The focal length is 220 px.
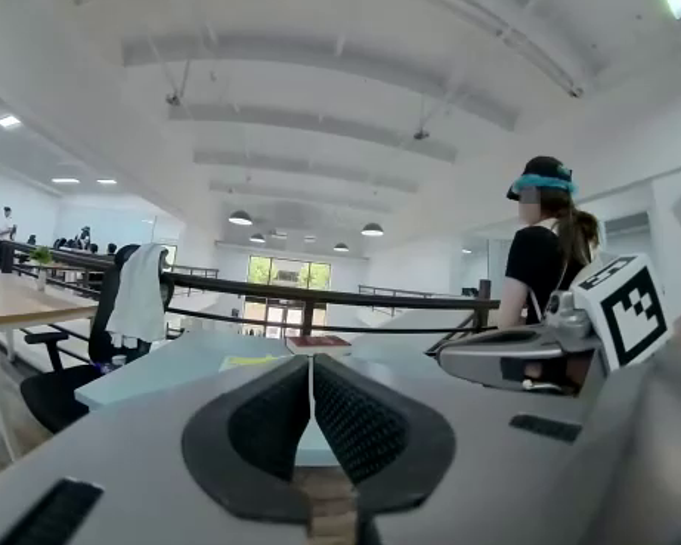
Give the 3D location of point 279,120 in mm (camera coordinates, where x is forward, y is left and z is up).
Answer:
(3224, 998, 2634)

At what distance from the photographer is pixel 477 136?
330.5cm

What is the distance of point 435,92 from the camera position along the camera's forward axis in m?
2.401

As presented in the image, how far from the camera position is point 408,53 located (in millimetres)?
1917

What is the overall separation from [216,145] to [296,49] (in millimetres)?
2998

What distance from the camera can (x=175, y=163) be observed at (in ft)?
11.424

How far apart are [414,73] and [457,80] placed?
1.943 ft

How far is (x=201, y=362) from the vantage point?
658mm

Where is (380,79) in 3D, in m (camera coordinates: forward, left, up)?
(2.201, -0.576, 2.397)

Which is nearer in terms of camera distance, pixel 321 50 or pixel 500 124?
pixel 321 50

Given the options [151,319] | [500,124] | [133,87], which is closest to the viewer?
[151,319]

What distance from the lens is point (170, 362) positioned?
0.591m

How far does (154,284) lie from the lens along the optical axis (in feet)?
2.805

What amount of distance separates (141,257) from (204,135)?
4.099m

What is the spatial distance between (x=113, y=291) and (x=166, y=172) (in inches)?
151.79

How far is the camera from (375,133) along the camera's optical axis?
12.050ft

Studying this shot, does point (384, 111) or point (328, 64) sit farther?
point (384, 111)

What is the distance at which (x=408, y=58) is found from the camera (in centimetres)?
198.6

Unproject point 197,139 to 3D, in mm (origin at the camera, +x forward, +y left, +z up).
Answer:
(3564, 2950, 2765)

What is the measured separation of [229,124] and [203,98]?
0.761 metres

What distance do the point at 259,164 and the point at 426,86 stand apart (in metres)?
3.718

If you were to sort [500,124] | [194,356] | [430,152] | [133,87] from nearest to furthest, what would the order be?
[194,356], [133,87], [500,124], [430,152]

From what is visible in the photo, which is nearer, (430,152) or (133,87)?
(133,87)
